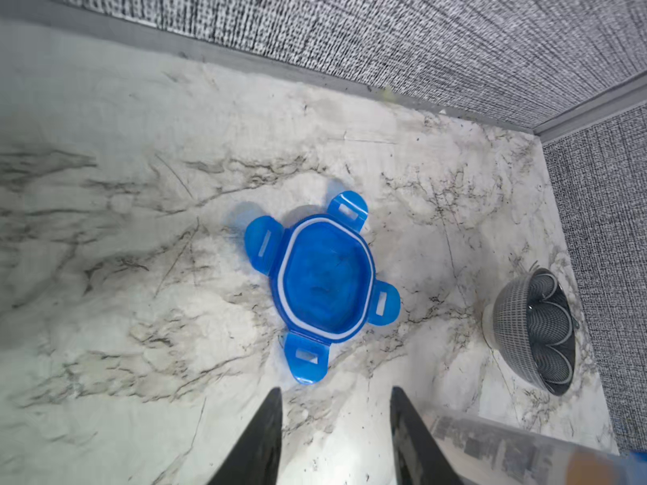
| the loose lid at x=322, y=278 depth | 190 mm. |
| the surface at x=401, y=55 depth from viewpoint | 252 mm. |
| depth order the surface at x=445, y=38 vs the surface at x=355, y=303 - farther | The surface at x=445, y=38. |
| the loose lid at x=322, y=278 to the surface at x=445, y=38 straight line | 236 mm. |
| the surface at x=32, y=220 range from camera | 121 mm. |
